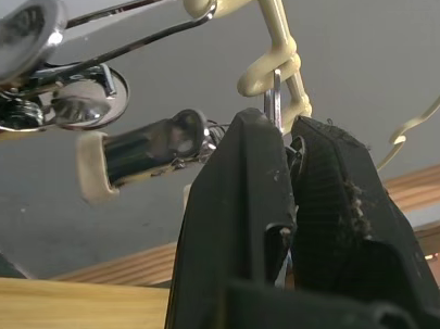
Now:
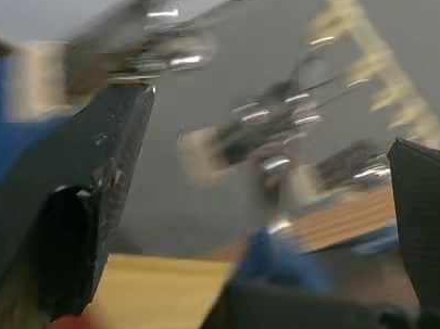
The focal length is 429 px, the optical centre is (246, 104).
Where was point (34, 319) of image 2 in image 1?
on the gripper
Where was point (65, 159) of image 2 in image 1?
on the gripper
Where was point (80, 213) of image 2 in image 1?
on the gripper
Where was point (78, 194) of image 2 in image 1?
on the gripper
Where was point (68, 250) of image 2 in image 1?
on the gripper
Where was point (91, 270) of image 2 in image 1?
on the gripper
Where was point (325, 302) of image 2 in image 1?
on the gripper
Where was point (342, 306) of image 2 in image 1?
on the gripper
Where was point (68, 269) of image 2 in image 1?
on the gripper
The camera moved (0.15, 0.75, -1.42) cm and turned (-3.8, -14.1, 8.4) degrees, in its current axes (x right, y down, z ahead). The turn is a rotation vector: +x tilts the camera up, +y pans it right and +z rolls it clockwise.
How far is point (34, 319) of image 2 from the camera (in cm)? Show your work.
Same point in image 1: it moves with the camera, so can't triangulate
Estimated depth: about 6.3 cm
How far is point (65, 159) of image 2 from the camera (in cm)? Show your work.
Same point in image 1: it moves with the camera, so can't triangulate
Estimated depth: about 6.8 cm
